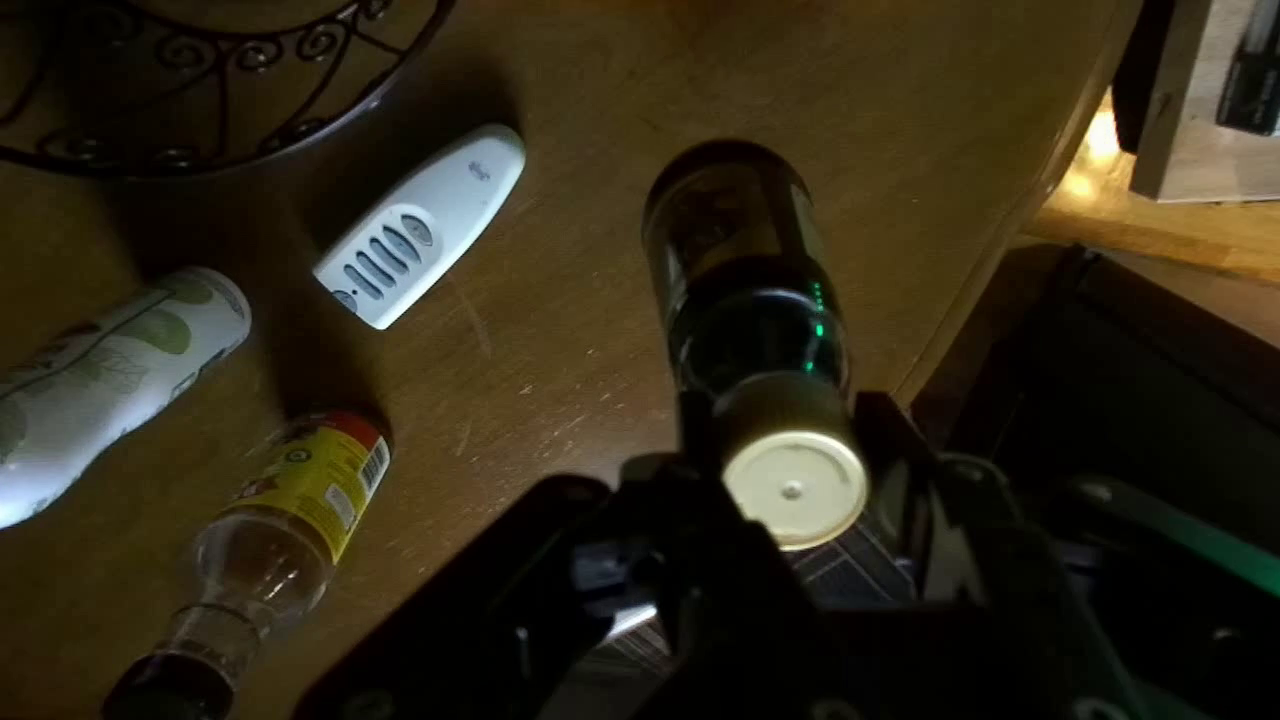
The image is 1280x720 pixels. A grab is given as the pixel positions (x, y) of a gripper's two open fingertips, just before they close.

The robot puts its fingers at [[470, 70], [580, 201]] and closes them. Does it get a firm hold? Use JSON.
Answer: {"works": false, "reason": "slips"}

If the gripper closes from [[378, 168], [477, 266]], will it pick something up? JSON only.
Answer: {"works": true}

